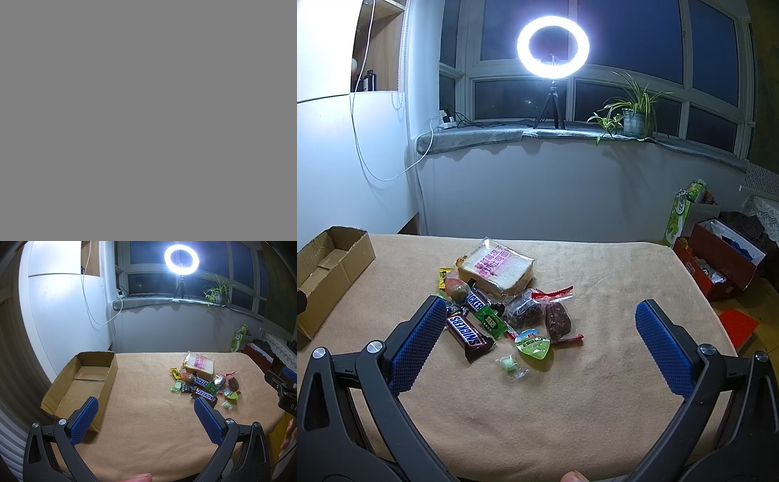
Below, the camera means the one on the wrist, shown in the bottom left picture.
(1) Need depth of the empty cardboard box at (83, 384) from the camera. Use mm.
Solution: The empty cardboard box at (83, 384) sits about 336 mm away.
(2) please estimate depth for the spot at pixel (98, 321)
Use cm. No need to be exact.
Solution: Estimated at 60 cm.
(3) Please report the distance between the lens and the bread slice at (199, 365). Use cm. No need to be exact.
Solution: That's 35 cm.
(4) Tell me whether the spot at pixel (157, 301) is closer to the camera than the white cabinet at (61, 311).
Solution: no
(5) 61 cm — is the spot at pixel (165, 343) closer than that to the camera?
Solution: no
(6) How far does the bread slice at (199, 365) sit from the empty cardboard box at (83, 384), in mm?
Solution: Looks like 387 mm.
